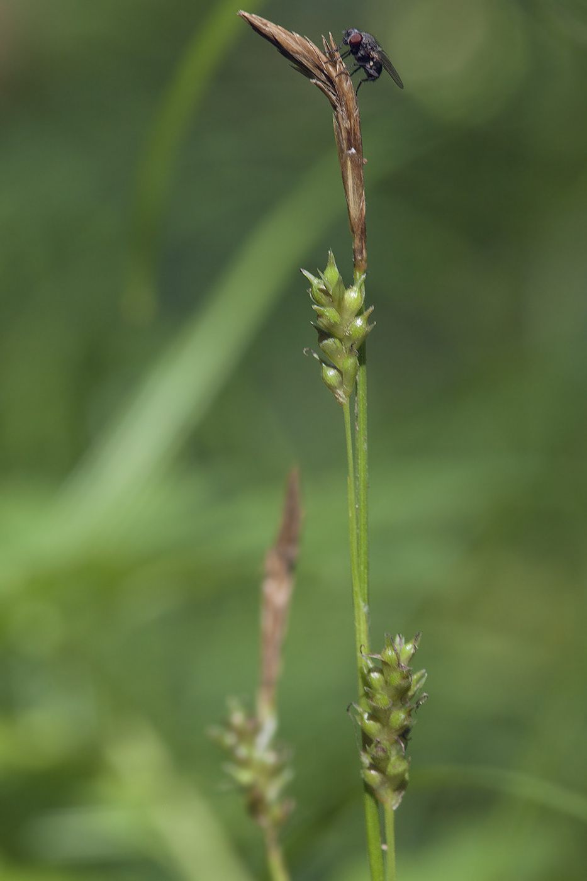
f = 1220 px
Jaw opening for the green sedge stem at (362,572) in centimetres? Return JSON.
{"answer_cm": 0.1}
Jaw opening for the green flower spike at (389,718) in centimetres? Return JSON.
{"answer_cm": 0.5}
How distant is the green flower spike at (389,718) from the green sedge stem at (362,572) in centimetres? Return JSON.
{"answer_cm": 1.2}
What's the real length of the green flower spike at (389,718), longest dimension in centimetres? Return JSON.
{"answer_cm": 1.3}
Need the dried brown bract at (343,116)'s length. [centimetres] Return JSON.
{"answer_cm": 2.1}
